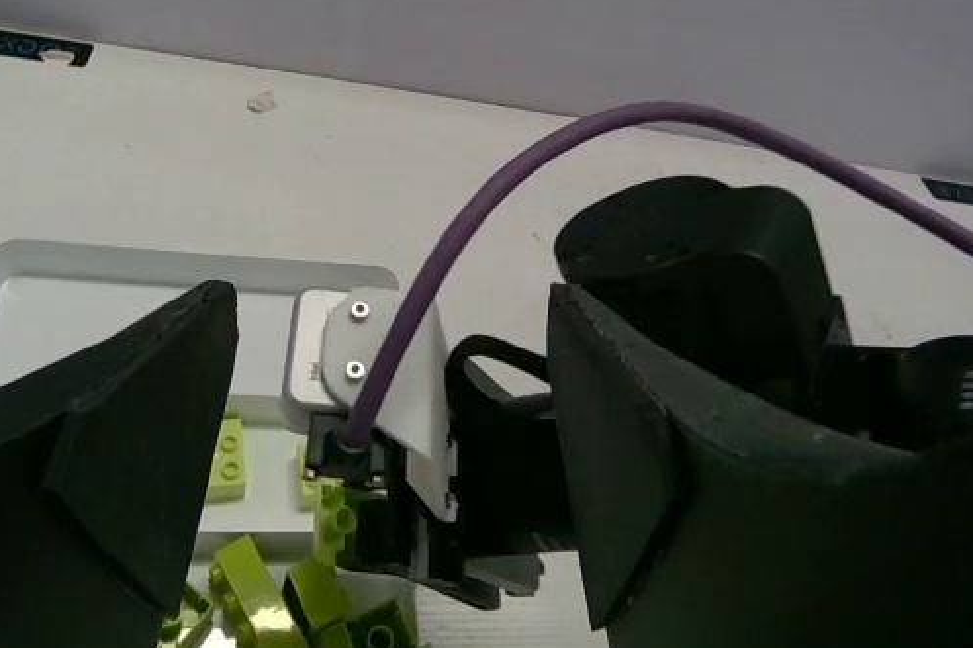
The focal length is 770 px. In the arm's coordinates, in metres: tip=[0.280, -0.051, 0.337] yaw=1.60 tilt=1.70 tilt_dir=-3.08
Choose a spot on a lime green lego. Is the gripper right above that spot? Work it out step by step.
Lime green lego: at (245, 588)
Spot straight below the gripper: below the picture
Gap right in the picture ≈ -0.010 m
Gap up in the picture ≈ 0.051 m
Picture right, in the arm's axes = (cos(yaw), sin(yaw)) = (cos(1.60), sin(1.60)) = (-0.029, 1.000)
Picture up, in the arm's axes = (-sin(yaw), cos(yaw)) = (-1.000, -0.029)
Move = gap right × picture right + gap up × picture up = -0.010 × (-0.029, 1.000) + 0.051 × (-1.000, -0.029) = (-0.051, -0.011) m
Goal = tip + move = (0.280, -0.051) + (-0.051, -0.011) = (0.229, -0.062) m
Distance to move = √((-0.051)² + (-0.011)²) = 0.052 m
Lined up (within 0.02 m)? 0.052 ≥ 0.02, so no
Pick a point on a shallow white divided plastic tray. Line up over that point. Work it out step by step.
Shallow white divided plastic tray: at (49, 298)
Spot straight below the gripper: below the picture
Gap right in the picture ≈ -0.164 m
Gap up in the picture ≈ 0.229 m
Picture right, in the arm's axes = (cos(yaw), sin(yaw)) = (cos(1.60), sin(1.60)) = (-0.029, 1.000)
Picture up, in the arm's axes = (-sin(yaw), cos(yaw)) = (-1.000, -0.029)
Move = gap right × picture right + gap up × picture up = -0.164 × (-0.029, 1.000) + 0.229 × (-1.000, -0.029) = (-0.224, -0.171) m
Goal = tip + move = (0.280, -0.051) + (-0.224, -0.171) = (0.056, -0.222) m
Distance to move = √((-0.224)² + (-0.171)²) = 0.282 m
Lined up to begin with (within 0.02 m)? 0.282 ≥ 0.02, so no
